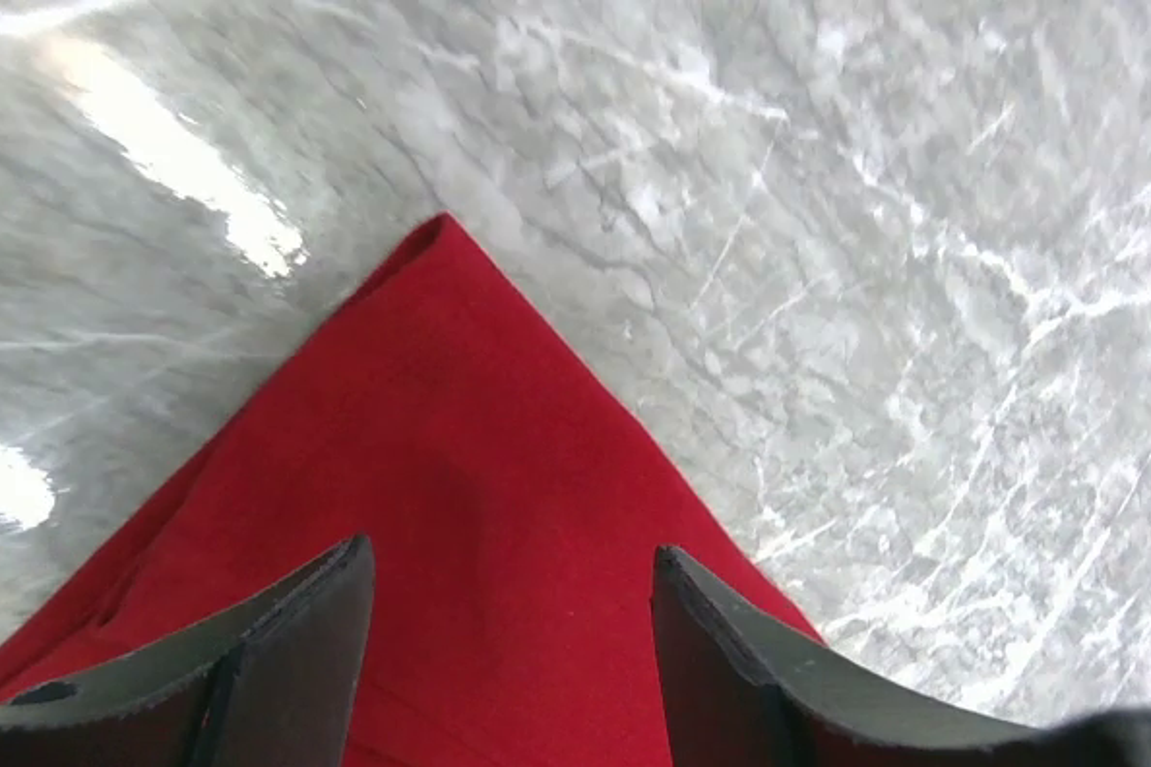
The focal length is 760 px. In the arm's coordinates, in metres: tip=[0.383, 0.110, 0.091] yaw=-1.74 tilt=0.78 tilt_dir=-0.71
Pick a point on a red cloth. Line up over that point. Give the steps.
Red cloth: at (433, 425)
Going straight down, the gripper lands at: (399, 476)
Error right in the image ≈ 0.010 m
Error up in the image ≈ 0.014 m
Image right, in the arm's axes = (cos(yaw), sin(yaw)) = (cos(-1.74), sin(-1.74)) = (-0.168, -0.986)
Image up, in the arm's axes = (-sin(yaw), cos(yaw)) = (0.986, -0.168)
Move = error right · image right + error up · image up = 0.010 · (-0.168, -0.986) + 0.014 · (0.986, -0.168) = (0.012, -0.012) m
Target = tip + move = (0.383, 0.110) + (0.012, -0.012) = (0.395, 0.098) m
Length of the move = √(0.012² + (-0.012)²) = 0.017 m
Lined up before the move (within 0.02 m)? 0.017 < 0.02, so yes
